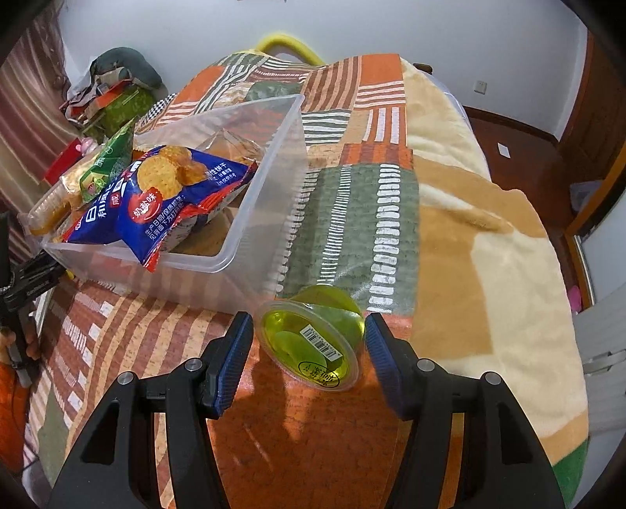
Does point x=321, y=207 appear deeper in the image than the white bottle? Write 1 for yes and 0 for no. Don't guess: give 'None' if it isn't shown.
None
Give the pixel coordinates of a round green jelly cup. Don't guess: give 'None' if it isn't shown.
x=313, y=337
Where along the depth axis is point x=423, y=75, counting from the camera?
Approx. 34.9 centimetres.
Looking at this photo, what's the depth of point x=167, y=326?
Approx. 14.6 centimetres.
